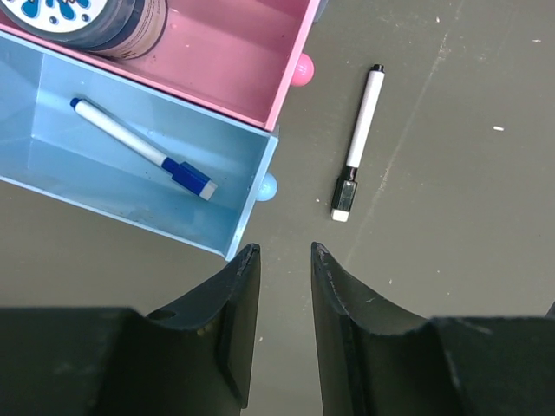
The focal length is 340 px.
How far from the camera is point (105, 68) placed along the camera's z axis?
0.544 feet

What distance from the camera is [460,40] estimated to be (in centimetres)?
23.1

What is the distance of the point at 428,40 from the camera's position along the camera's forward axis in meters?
0.231

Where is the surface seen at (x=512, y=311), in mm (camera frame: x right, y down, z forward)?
(199, 89, 290)

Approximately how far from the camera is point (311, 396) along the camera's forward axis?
0.299 m

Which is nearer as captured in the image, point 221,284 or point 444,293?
point 221,284

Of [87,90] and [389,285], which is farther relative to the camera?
[389,285]

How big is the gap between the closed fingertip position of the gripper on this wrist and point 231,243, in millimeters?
45

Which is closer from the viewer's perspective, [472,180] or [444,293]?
[472,180]

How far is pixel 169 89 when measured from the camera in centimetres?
16.8

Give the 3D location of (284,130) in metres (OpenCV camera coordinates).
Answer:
(0.001, -0.056, 0.244)

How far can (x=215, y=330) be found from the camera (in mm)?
63

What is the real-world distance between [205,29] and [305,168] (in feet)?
0.378

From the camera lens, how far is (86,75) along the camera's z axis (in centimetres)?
22.6

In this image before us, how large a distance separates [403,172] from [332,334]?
0.207 meters

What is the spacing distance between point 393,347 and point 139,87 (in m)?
0.168

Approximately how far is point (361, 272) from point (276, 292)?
71 mm

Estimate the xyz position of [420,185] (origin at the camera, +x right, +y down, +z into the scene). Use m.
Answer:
(0.105, -0.017, 0.258)

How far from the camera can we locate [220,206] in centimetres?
25.1

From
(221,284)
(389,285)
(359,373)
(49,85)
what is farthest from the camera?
(389,285)

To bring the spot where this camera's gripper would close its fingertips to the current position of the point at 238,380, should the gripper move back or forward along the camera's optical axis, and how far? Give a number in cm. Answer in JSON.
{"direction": "back", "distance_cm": 6.2}

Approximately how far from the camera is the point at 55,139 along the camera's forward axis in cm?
23.8

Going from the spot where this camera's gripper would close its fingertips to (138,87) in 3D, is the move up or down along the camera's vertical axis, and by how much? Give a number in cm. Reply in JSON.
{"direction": "up", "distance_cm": 7.9}

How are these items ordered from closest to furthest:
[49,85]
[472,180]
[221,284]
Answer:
[221,284] < [49,85] < [472,180]

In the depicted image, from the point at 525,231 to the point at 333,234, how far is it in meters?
0.157

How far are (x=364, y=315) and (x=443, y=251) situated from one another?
229 millimetres

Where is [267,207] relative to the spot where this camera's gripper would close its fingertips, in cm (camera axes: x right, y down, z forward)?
(-1.2, -2.0, 11.0)
